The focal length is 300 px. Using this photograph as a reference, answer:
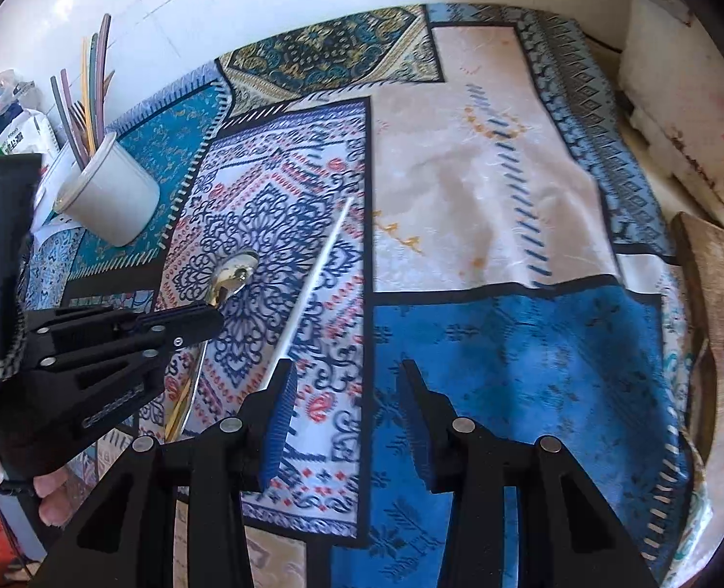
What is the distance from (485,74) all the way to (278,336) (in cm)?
30.3

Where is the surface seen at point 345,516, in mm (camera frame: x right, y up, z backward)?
(-6, -115, -123)

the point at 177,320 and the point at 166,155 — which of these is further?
the point at 166,155

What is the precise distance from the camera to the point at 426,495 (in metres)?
0.121

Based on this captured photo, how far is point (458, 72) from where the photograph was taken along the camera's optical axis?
0.229 metres

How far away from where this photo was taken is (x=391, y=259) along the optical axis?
168mm

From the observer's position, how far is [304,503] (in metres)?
0.128

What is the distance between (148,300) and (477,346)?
24.0 cm

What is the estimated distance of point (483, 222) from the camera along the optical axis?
0.165 metres

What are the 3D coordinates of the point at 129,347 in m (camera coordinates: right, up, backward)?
(-0.100, -0.023, -0.099)

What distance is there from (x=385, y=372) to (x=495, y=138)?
18.5 centimetres

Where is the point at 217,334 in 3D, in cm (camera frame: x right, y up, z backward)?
(-8.5, -2.4, -16.1)

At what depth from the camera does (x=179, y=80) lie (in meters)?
0.259

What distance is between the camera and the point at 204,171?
24.5 centimetres

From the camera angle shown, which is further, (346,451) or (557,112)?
(557,112)

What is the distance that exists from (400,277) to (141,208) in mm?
252

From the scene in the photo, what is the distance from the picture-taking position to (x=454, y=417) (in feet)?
0.274

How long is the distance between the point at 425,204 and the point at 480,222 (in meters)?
0.036

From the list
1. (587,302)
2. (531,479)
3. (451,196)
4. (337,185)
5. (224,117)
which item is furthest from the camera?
(224,117)

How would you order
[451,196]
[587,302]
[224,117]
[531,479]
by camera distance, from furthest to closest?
[224,117]
[451,196]
[587,302]
[531,479]

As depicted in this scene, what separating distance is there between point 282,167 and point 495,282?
0.177 metres

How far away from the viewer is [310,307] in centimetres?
16.4

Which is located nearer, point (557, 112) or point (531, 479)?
point (531, 479)
